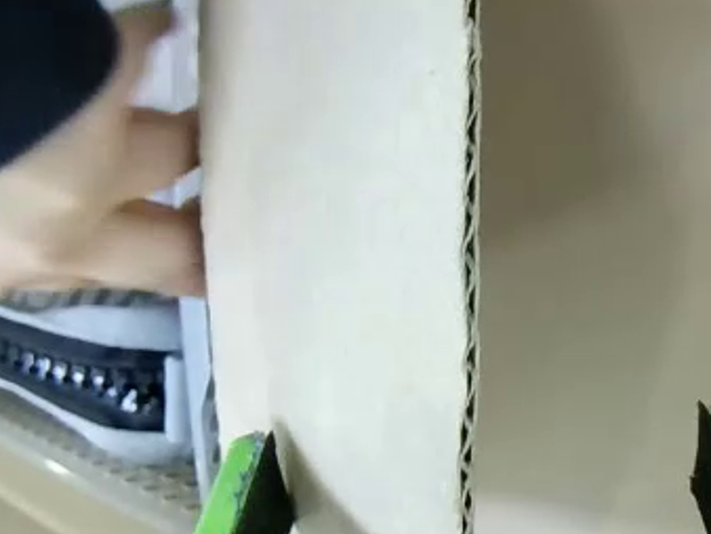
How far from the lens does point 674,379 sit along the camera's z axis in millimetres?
238

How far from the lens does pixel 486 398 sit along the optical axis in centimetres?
28.1

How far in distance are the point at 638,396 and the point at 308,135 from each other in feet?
0.567

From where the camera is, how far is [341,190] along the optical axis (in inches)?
4.71

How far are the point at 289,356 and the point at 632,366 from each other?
0.151 m

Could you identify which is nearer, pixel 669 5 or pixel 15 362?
pixel 669 5

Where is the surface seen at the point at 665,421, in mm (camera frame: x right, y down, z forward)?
(104, 53, 242)

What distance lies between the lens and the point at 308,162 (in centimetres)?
12.6

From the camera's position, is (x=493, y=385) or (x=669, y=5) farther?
(x=493, y=385)

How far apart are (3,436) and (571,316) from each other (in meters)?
0.283

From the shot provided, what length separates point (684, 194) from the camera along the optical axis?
0.226 m

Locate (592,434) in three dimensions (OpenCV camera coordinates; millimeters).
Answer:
(83, 60, 259)

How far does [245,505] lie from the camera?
0.125m

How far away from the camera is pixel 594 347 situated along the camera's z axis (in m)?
0.253

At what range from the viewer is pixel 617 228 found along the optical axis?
0.242 meters

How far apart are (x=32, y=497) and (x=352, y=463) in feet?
0.784

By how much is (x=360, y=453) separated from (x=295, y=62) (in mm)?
66

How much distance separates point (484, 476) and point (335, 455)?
17.3cm

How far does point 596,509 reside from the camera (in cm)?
26.2

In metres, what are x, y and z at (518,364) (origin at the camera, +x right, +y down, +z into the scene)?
(0.059, 0.036, 0.272)
